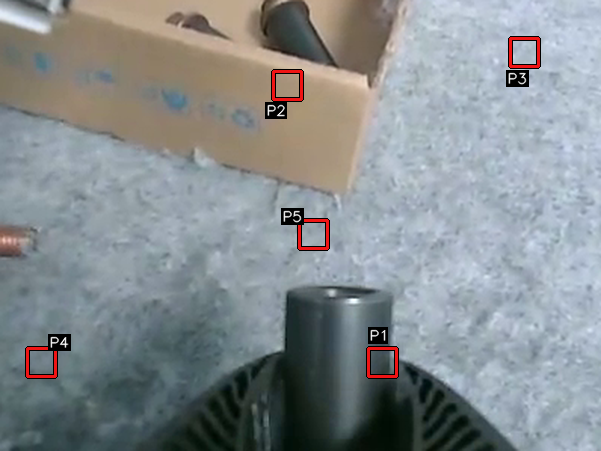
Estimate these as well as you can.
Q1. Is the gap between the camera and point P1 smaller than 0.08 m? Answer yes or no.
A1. No

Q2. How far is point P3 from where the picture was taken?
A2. Around 0.29 m.

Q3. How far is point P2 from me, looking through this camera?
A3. The camera is 0.20 m from point P2.

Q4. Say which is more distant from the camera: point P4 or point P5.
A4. I'd go with point P5.

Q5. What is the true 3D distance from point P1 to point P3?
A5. Around 0.22 m, point to point.

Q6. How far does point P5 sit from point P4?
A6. roughly 0.09 m

